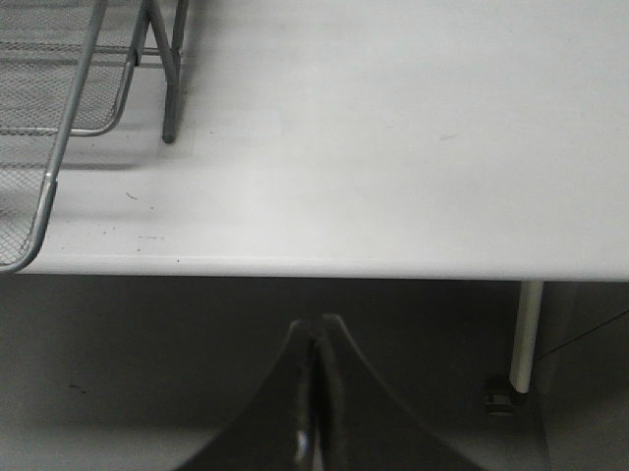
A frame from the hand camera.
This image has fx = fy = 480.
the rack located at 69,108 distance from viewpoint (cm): 29.1
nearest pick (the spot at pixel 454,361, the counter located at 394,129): counter located at 394,129
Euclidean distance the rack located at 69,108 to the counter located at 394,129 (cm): 26.1
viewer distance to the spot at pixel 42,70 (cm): 45.2
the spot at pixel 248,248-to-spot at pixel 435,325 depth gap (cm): 73.3
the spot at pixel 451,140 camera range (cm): 42.7
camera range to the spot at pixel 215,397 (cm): 105.4
